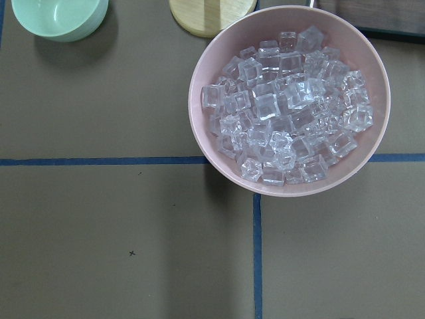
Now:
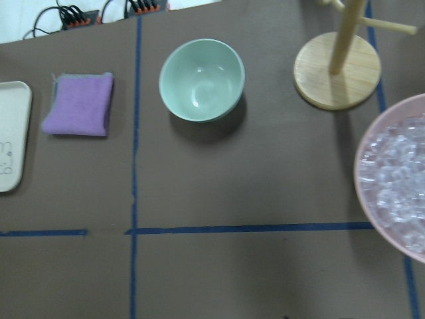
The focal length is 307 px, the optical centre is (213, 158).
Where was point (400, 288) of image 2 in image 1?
[248, 225]
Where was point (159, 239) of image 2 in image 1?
[10, 171]
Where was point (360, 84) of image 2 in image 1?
[234, 9]
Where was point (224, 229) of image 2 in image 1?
[80, 161]
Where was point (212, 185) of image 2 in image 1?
[72, 114]
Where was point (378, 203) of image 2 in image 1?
[222, 129]
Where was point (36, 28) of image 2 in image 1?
out of view
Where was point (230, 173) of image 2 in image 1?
[92, 102]
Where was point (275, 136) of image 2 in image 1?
[143, 63]
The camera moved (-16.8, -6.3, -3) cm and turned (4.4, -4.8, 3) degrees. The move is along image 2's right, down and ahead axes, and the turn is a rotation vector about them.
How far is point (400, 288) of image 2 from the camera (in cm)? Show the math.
In image 1: (248, 225)
Lens distortion: small
With the camera's turn undone = (248, 225) rotated by (-4.4, 4.8, -3) degrees = (280, 249)
Disparity in x = 280 - 400 = -120 px
Pixels from centre = 280 - 213 = 67 px
Depth = (focal length × move right - pixels from centre × move ahead) / disparity = (307 × (-16.8) - 67 × (-3)) / (-120) = (-5157.6 - (-201)) / (-120) = -4956.6 / (-120) = 41.3 cm
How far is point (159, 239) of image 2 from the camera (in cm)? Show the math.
In image 1: (10, 171)
Lens distortion: small
With the camera's turn undone = (10, 171) rotated by (-4.4, 4.8, -3) degrees = (45, 203)
Disparity in x = 45 - 159 = -114 px
Pixels from centre = 45 - 213 = -168 px
Depth = (focal length × move right - pixels from centre × move ahead) / disparity = (307 × (-16.8) - (-168) × (-3)) / (-114) = (-5157.6 - 504) / (-114) = -5661.6 / (-114) = 49.7 cm
